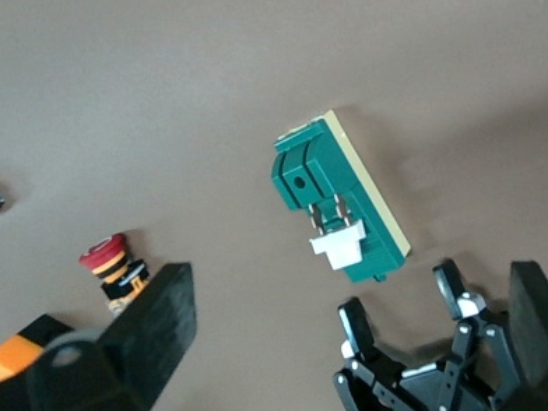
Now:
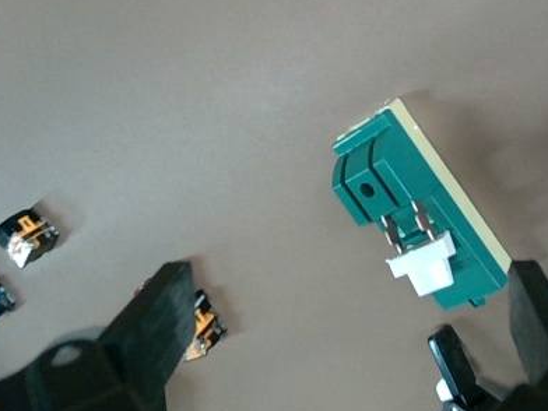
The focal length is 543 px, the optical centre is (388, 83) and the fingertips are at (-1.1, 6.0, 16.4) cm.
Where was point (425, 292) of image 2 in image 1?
[339, 267]
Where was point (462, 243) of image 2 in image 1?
[371, 230]
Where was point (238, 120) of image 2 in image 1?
[192, 115]
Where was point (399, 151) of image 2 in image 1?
[328, 153]
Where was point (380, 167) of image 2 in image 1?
[312, 165]
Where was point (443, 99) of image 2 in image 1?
[367, 114]
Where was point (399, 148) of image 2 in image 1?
[328, 151]
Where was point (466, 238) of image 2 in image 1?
[375, 226]
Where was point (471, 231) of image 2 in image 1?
[380, 221]
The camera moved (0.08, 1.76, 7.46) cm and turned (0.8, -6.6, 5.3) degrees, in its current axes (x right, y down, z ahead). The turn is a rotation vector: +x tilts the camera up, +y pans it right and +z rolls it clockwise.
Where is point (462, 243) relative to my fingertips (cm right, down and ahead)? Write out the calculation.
Same point in image 1: (371, 230)
Lens distortion: small
Corrected for the turn = (371, 230) rotated by (-0.8, 6.6, -5.3) degrees = (448, 237)
Disparity in x = 448 - 462 = -14 px
Pixels from centre = 448 - 388 = 60 px
Depth = (focal length * move right - pixels from centre * move ahead) / disparity = (543 * 0.08 - 60 * 7.46) / (-14) = (43.44 - 447.6) / (-14) = -404.16 / (-14) = 28.9 cm
Right of the camera = (x - centre x) * depth / focal length = (462 - 388) * 28.9 / 543 = 3.9 cm
Down from the camera = (y - centre y) * depth / focal length = (243 - 83) * 28.9 / 543 = 8.5 cm
Offset = (right, down, depth) - fingertips = (3.9, 8.5, 28.9) - (-1.1, 6.0, 16.4) = (5.0, 2.5, 12.5) cm
Between the fingers? no
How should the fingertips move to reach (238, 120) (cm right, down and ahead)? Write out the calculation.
Same point in image 1: (192, 115)
Lens distortion: small
Corrected for the turn = (192, 115) rotated by (-0.8, 6.6, -5.3) degrees = (264, 136)
Disparity in x = 264 - 238 = 26 px
Pixels from centre = 264 - 388 = -124 px
Depth = (focal length * move right - pixels from centre * move ahead) / disparity = (543 * 0.08 - (-124) * 7.46) / 26 = (43.44 - (-925.04)) / 26 = 968.48 / 26 = 37.2 cm
Right of the camera = (x - centre x) * depth / focal length = (238 - 388) * 37.2 / 543 = -10.3 cm
Down from the camera = (y - centre y) * depth / focal length = (120 - 83) * 37.2 / 543 = 2.5 cm
Offset = (right, down, depth) - fingertips = (-10.3, 2.5, 37.2) - (-1.1, 6.0, 16.4) = (-9.2, -3.5, 20.8) cm
Between the fingers? no
